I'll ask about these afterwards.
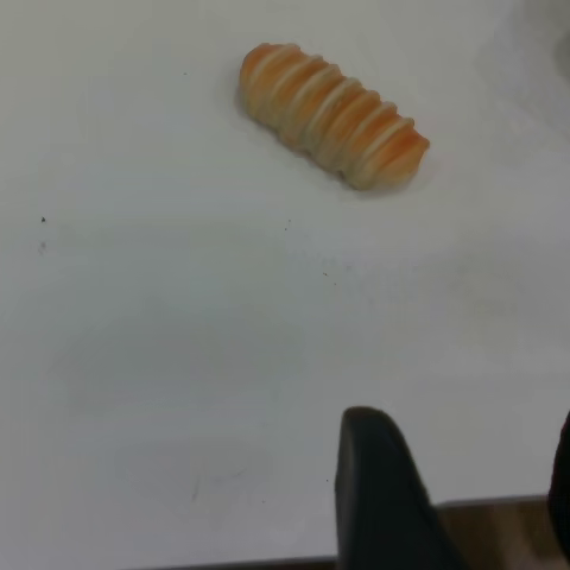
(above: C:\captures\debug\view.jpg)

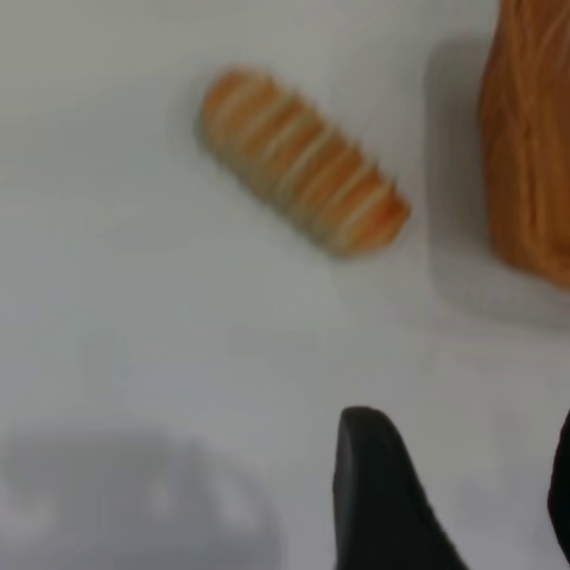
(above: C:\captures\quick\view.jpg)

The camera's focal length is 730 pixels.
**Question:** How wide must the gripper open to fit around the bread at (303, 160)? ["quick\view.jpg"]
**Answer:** approximately 2.4 inches

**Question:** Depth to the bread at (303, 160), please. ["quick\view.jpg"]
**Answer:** approximately 16.9 inches

